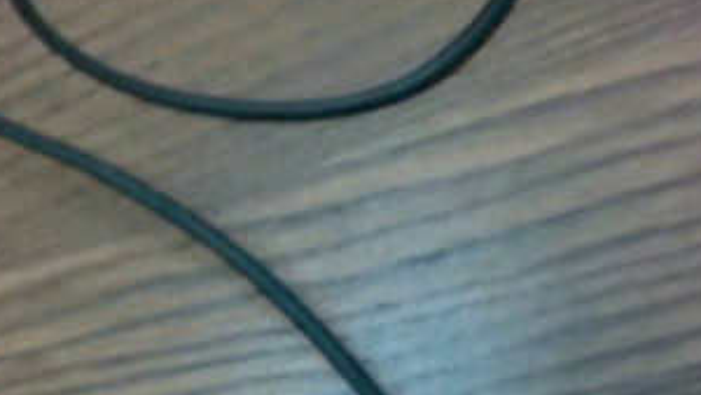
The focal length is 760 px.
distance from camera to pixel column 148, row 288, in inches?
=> 7.4
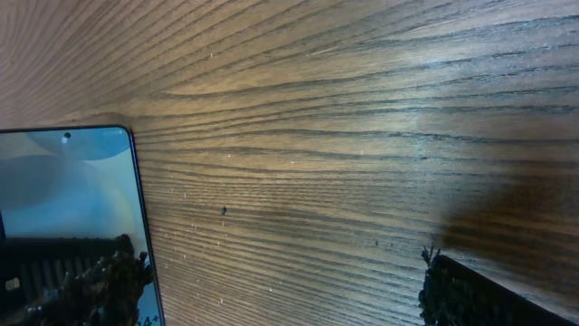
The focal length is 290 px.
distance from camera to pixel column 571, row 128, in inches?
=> 3.5
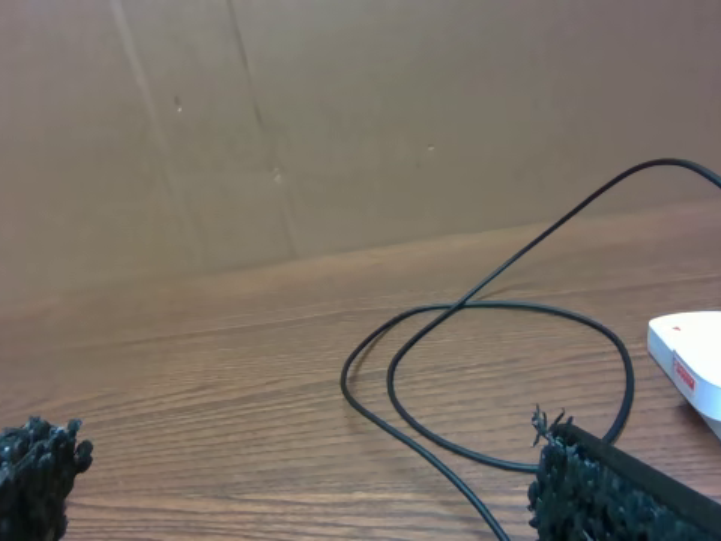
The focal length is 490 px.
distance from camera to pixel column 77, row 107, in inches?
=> 23.0
